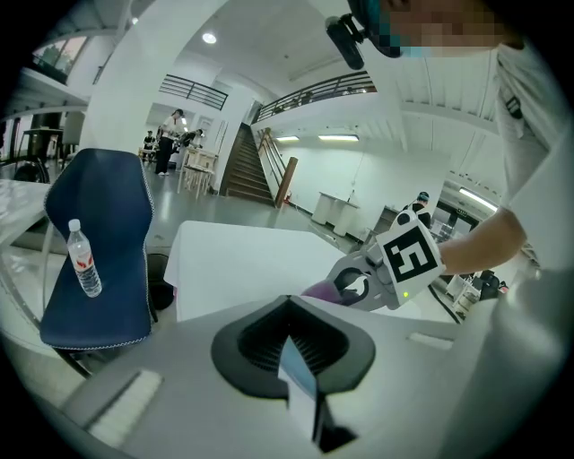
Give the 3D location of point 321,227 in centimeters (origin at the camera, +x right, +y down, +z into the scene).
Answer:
(78.4, -3.5, 299.8)

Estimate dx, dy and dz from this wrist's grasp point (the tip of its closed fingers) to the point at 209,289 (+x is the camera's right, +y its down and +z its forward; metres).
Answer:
(-0.131, 0.043, 0.079)

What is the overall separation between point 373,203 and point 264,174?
112.07 inches

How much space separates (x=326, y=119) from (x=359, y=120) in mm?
840

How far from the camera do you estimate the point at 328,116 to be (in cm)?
255.2

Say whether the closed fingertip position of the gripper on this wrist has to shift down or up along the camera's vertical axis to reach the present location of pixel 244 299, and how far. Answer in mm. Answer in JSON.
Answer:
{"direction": "down", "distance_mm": 62}

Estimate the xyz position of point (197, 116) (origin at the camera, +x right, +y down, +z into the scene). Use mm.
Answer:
(-3001, -3785, 3296)

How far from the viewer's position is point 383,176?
8.234ft

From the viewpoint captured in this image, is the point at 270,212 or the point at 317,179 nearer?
the point at 270,212

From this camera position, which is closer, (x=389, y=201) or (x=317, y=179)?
(x=389, y=201)

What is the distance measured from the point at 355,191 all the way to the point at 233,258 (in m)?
3.31

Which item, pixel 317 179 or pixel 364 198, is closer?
pixel 364 198

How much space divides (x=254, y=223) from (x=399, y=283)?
67.31 inches

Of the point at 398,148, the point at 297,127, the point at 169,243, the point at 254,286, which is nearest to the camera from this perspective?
the point at 254,286

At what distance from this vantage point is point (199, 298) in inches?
6.48

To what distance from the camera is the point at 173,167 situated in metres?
2.57

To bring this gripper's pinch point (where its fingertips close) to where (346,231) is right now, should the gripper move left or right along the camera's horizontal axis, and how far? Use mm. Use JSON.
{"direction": "right", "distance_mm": 1399}

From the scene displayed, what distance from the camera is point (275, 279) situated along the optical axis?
278 mm

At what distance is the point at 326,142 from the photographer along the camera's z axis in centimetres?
348.7

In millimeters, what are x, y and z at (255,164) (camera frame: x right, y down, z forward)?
(-904, -1847, 3617)

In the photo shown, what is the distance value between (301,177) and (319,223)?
1653 millimetres

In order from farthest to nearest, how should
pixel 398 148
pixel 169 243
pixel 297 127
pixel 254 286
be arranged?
1. pixel 297 127
2. pixel 398 148
3. pixel 169 243
4. pixel 254 286

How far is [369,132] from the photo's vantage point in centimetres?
249.8

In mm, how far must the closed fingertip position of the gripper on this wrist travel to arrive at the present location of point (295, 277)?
208

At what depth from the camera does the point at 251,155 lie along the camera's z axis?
3.79 m

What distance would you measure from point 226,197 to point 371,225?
302.0cm

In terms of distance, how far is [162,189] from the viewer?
5.059ft
